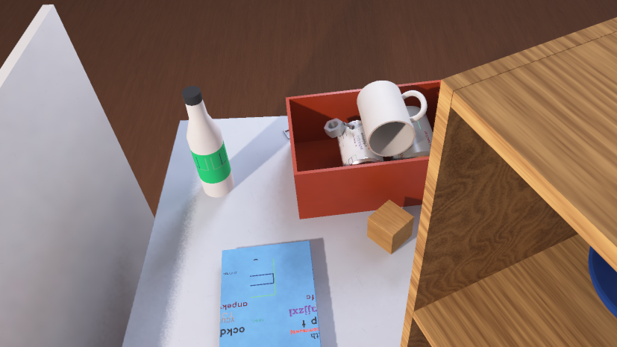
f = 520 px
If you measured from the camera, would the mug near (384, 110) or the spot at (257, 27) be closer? mug near (384, 110)
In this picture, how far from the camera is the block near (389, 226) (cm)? 84.8
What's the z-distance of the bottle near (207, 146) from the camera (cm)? 88.8
